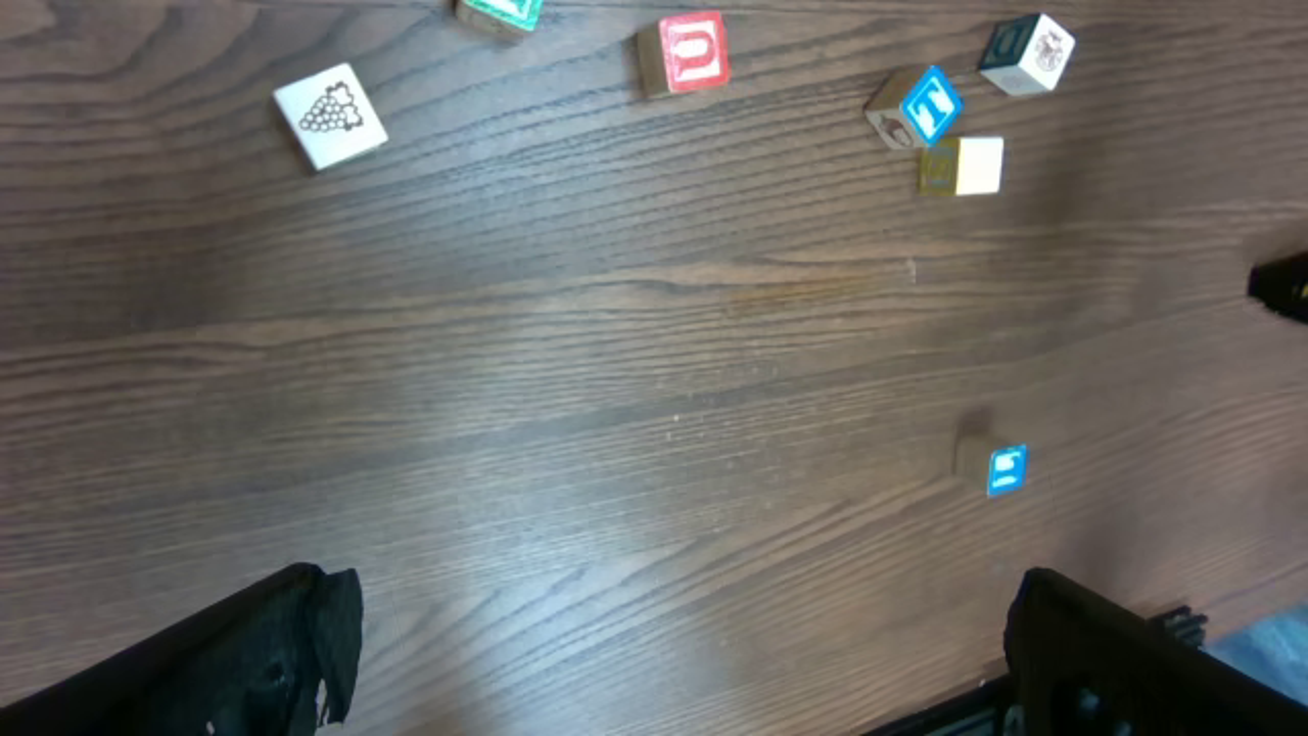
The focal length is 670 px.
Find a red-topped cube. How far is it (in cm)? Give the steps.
Location: (683, 43)
Edges: (640, 61), (726, 46)
Size in the image = sqrt((726 - 640)^2 + (61 - 46)^2) = 87 px
Actual size: about 4.0 cm
Depth = focal length * actual size / size in the image = 670 * 4.0 / 87 = 30.8 cm
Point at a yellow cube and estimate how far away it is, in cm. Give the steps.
Location: (961, 172)
Edges: (920, 166), (1002, 166)
Size in the image = 1002 - 920 = 82 px
Actual size: about 4.4 cm
Depth = focal length * actual size / size in the image = 670 * 4.4 / 82 = 36.0 cm
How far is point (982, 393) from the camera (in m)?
0.451
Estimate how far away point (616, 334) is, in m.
0.346
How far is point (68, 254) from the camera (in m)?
0.256
